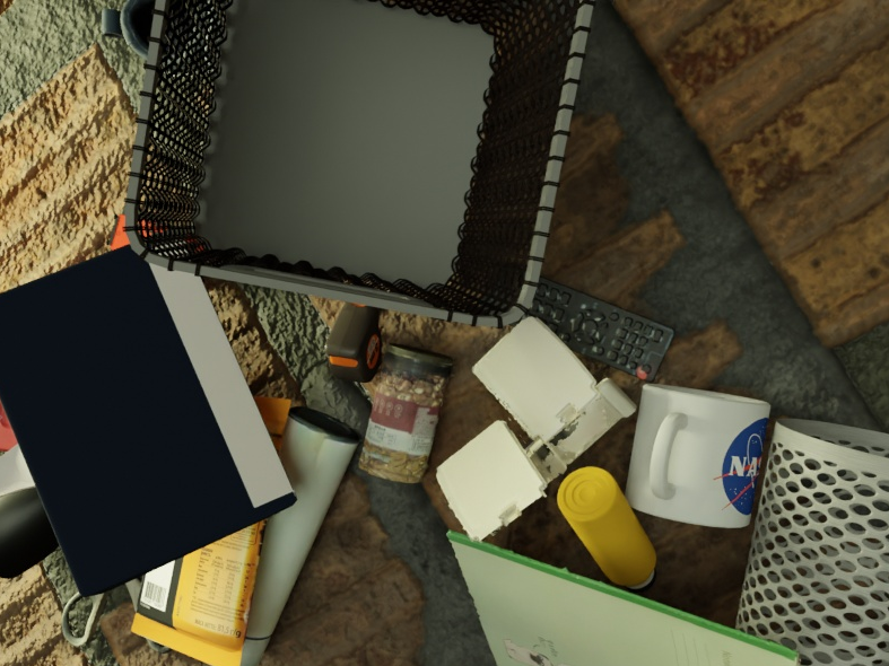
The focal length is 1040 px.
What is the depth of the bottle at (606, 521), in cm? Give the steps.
Opposite edges: (572, 471), (646, 586)
Physical size ≈ 10.1 cm
Size in pixels = sqrt((646 - 572)^2 + (586 - 471)^2) = 137 px
Distance from the camera = focal length * physical size / size in pixels = 1040 * 10.1 / 137 = 76.7 cm
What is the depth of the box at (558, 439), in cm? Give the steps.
Opposite edges: (458, 522), (612, 381)
Physical size ≈ 15.2 cm
Size in pixels = sqrt((612 - 458)^2 + (522 - 381)^2) = 209 px
Distance from the camera = focal length * physical size / size in pixels = 1040 * 15.2 / 209 = 75.6 cm
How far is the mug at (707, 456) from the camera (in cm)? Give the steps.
Opposite edges: (708, 390), (685, 523)
Physical size ≈ 9.8 cm
Size in pixels = sqrt((708 - 685)^2 + (523 - 390)^2) = 135 px
Distance from the camera = focal length * physical size / size in pixels = 1040 * 9.8 / 135 = 75.5 cm
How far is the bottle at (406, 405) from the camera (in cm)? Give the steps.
Opposite edges: (416, 349), (382, 479)
Physical size ≈ 11.0 cm
Size in pixels = sqrt((416 - 382)^2 + (479 - 349)^2) = 134 px
Distance from the camera = focal length * physical size / size in pixels = 1040 * 11.0 / 134 = 85.4 cm
